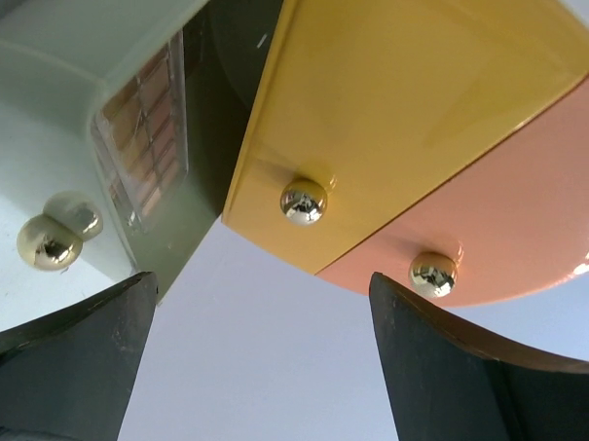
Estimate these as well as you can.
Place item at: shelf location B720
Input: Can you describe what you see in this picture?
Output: Your dark gripper fingers are in front of what look like small green, yellow and pink drawers with shiny round knobs, and a clear-covered palette sits inside the open green one.
Input: Along the direction of approach, how far does the round gold knob at pixel (304,202) lie ahead of the tips?
Output: About 46 millimeters along the axis.
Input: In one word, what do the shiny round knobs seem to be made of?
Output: Metal
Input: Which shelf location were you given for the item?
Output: Shelf location B720
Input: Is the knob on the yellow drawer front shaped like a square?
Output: No, the knob on the yellow front is round.
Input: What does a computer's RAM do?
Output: Temporarily holds data in use
